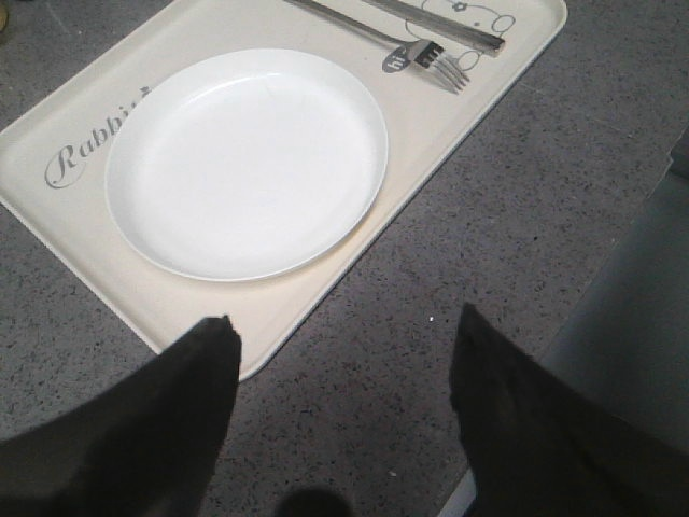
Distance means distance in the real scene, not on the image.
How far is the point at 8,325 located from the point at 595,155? approx. 380 millimeters
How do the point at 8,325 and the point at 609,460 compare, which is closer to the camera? the point at 609,460
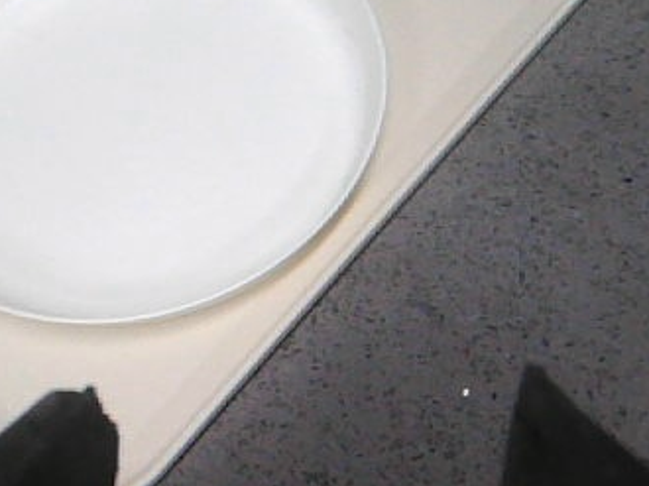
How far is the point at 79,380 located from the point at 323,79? approx. 139 millimeters
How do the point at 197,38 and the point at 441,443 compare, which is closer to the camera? the point at 441,443
